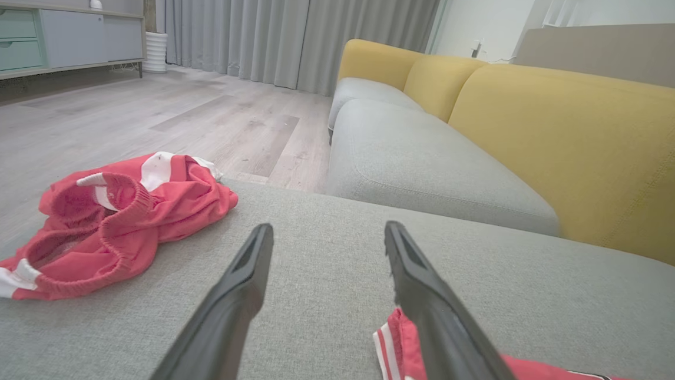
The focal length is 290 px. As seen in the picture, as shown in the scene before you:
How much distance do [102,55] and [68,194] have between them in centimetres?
252.8

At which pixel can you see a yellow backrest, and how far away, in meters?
(568, 146), 0.809 meters

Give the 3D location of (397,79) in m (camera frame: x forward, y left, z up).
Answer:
(2.773, -0.557, 1.032)

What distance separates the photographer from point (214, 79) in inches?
124.09

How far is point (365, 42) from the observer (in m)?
2.76

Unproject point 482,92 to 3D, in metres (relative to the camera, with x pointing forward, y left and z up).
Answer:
(1.356, -0.664, 0.445)

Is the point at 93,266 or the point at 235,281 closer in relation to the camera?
the point at 235,281

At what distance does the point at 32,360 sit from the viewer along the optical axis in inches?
6.54

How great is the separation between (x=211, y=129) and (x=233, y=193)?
1.52 metres

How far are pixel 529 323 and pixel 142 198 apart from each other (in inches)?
14.89

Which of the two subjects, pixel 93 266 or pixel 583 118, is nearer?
pixel 93 266

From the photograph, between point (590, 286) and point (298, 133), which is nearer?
point (590, 286)

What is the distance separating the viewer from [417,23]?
3.41 meters

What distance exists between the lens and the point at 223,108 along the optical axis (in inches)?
86.07

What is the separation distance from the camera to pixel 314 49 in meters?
3.51

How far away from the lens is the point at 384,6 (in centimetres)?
333.7

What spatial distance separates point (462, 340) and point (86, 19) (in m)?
2.70

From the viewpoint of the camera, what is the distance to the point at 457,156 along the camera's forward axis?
87.1 centimetres
